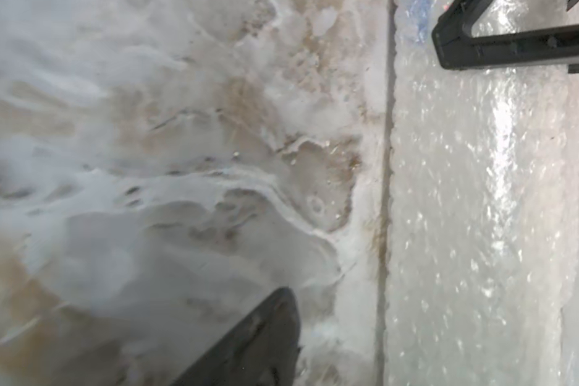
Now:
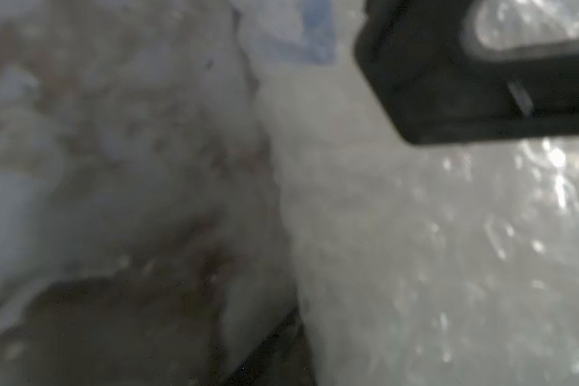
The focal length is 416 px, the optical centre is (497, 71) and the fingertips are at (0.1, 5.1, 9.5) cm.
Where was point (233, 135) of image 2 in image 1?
[370, 104]
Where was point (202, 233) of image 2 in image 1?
[353, 144]
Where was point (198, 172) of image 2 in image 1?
[356, 115]
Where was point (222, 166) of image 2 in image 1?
[364, 116]
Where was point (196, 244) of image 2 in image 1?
[350, 148]
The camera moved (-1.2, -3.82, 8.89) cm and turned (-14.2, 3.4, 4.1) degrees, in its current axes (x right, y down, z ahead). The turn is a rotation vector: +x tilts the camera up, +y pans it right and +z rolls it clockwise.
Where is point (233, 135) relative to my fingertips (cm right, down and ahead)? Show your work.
Match in image 1: (370, 104)
Lens distortion: small
Corrected for the turn = (370, 104) rotated by (14.2, -3.4, -4.1) degrees = (340, 10)
Shift in y = 10 - 135 = -125 px
Pixels from centre = 10 - 71 = -61 px
Depth = (focal length * move down - pixels from centre * move ahead) / shift = (416 * (-3.82) - (-61) * 8.89) / (-125) = (-1589.12 - (-542.29)) / (-125) = -1046.83 / (-125) = 8.4 cm
Right of the camera = (x - centre x) * depth / focal length = (233 - 497) * 8.4 / 416 = -5.3 cm
Down from the camera = (y - centre y) * depth / focal length = (135 - 71) * 8.4 / 416 = 1.3 cm
Offset = (right, down, depth) - fingertips = (-5.3, 1.3, 8.4) - (0.1, 5.1, 9.5) = (-5.4, -3.8, -1.1) cm
Is that point where the fingertips would close? no
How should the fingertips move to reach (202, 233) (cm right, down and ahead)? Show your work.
Match in image 1: (353, 144)
Lens distortion: small
Corrected for the turn = (353, 144) rotated by (14.2, -3.4, -4.1) degrees = (329, 52)
Shift in y = 52 - 233 = -181 px
Pixels from centre = 52 - 71 = -19 px
Depth = (focal length * move down - pixels from centre * move ahead) / shift = (416 * (-3.82) - (-19) * 8.89) / (-181) = (-1589.12 - (-168.91)) / (-181) = -1420.21 / (-181) = 7.8 cm
Right of the camera: about -5.6 cm
Down from the camera: about 2.8 cm
Offset = (right, down, depth) - fingertips = (-5.6, 2.8, 7.8) - (0.1, 5.1, 9.5) = (-5.7, -2.3, -1.7) cm
Is that point where the fingertips would close? no
